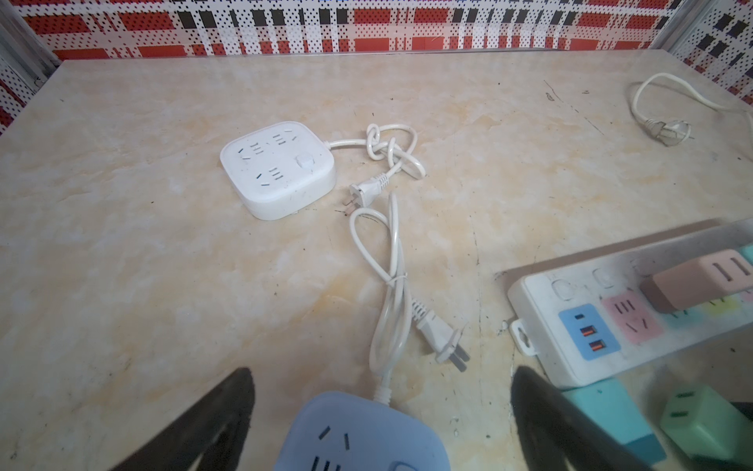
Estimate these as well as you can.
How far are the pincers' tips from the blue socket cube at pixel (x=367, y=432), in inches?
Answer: 3.4in
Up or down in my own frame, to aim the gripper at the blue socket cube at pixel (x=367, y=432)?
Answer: down
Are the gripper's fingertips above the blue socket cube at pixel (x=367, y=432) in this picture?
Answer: yes
